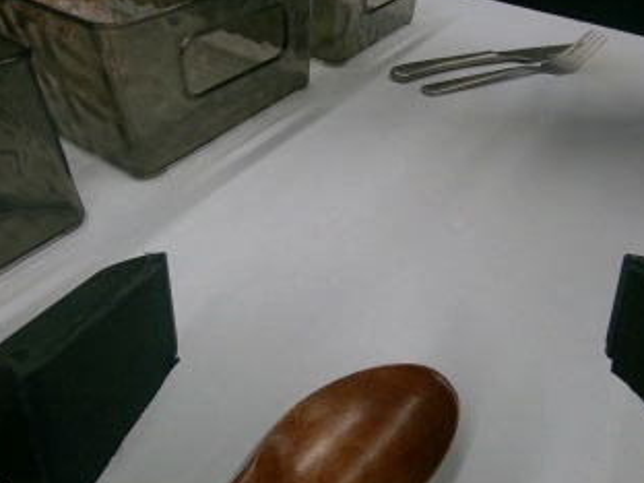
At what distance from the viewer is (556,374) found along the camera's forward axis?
170 millimetres

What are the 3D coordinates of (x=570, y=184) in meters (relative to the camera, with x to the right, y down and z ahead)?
(0.150, -0.034, 0.260)

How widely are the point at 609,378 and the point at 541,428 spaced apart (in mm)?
40

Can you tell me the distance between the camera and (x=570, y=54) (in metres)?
0.40

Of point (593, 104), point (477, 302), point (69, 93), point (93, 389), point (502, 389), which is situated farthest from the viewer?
point (593, 104)

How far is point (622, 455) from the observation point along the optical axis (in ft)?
0.49

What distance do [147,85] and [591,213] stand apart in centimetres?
24.0

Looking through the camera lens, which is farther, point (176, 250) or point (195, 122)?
point (195, 122)

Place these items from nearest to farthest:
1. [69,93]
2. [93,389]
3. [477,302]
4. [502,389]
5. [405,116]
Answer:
[93,389] → [502,389] → [477,302] → [69,93] → [405,116]

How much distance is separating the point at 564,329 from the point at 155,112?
213mm

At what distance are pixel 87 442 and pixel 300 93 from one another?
0.28 meters

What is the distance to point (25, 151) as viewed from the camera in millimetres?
176

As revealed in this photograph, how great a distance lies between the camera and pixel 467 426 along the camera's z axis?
15.5 cm

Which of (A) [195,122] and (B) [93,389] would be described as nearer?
(B) [93,389]

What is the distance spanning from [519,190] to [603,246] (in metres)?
0.05

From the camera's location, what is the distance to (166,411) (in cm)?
15.4

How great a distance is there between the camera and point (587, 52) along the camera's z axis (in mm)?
407

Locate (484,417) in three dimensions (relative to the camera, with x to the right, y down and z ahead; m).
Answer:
(0.058, 0.063, 0.157)

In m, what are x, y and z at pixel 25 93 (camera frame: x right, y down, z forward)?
(-0.107, -0.053, 0.168)

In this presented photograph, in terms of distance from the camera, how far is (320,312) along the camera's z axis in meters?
0.18

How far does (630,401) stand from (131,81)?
0.805 feet

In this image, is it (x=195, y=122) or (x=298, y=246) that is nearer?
(x=298, y=246)

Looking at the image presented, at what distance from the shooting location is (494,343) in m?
0.18
